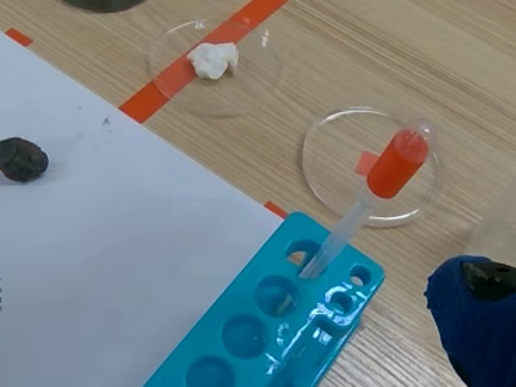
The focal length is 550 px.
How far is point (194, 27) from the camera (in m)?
0.388
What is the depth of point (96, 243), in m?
0.304
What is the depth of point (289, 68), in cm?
38.2
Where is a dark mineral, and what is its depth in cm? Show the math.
Location: (23, 161)
Opposite edges: (1, 140), (37, 175)
Span in the image = sqrt((37 - 1)^2 + (175 - 140)^2) = 50 px
True span ≈ 2.7 cm
Distance from the camera = focal length * true span / span in the image = 550 * 2.7 / 50 = 29.7 cm
